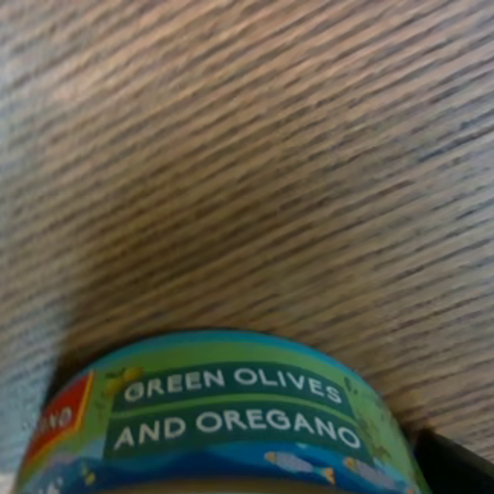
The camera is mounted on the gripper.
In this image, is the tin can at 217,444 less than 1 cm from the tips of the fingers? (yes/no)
No.

